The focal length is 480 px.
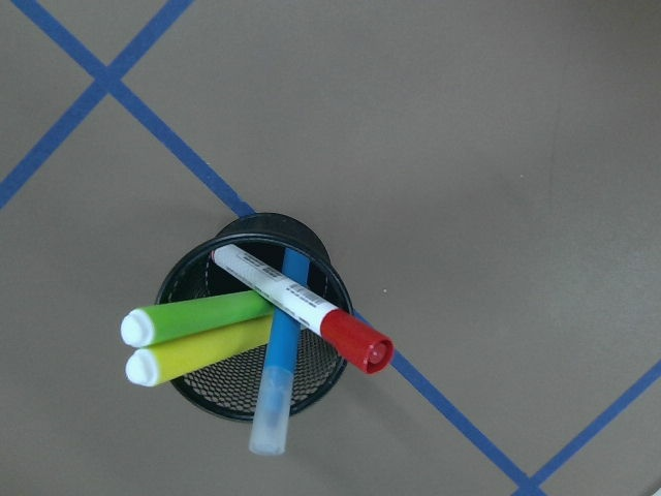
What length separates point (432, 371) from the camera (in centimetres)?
32.5

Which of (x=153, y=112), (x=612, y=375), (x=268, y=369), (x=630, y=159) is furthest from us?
(x=612, y=375)

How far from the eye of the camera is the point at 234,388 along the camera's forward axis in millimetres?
229

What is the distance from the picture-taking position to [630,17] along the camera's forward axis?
0.956ft

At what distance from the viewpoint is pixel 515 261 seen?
315 millimetres

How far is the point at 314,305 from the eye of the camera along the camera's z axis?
211mm

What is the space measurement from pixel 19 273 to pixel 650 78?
0.412 meters

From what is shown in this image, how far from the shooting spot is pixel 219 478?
32.9 centimetres

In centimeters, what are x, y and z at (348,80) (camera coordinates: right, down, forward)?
(1.1, -10.0, 28.6)

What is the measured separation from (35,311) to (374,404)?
22.7 centimetres

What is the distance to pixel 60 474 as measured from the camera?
1.046 ft

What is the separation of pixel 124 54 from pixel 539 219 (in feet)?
0.899

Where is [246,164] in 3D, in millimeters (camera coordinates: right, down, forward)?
(-51, -50, 290)

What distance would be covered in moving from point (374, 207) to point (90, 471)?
260 millimetres

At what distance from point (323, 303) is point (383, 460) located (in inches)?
7.13

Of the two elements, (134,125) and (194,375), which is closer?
(194,375)

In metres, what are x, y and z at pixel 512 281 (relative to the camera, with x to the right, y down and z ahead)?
(0.121, 0.024, 0.317)

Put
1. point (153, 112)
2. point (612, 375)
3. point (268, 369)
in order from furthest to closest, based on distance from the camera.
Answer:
point (612, 375) → point (153, 112) → point (268, 369)

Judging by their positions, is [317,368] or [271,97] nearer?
[317,368]

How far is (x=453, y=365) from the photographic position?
326mm

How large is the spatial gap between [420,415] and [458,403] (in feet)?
0.090

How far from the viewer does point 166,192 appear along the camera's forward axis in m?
0.290

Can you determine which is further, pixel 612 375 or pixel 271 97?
pixel 612 375
